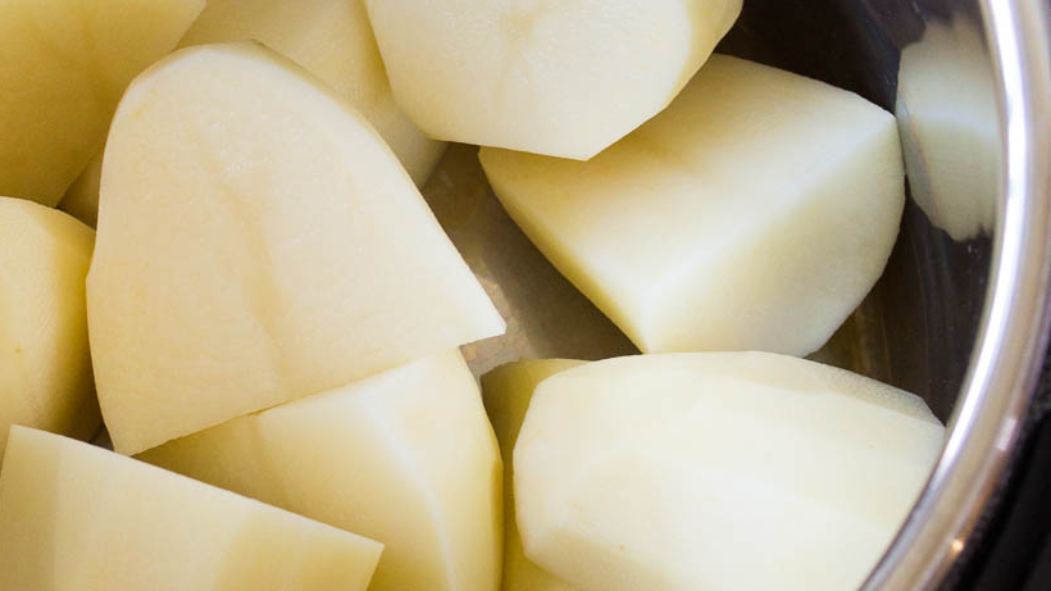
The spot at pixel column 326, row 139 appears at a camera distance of 48.2 cm.
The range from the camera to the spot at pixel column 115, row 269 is 48.5 cm.
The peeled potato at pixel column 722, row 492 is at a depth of 46.0 cm.
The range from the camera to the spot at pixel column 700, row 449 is 46.5 cm.
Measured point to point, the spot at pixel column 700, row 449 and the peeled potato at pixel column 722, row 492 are 0.8 cm apart.
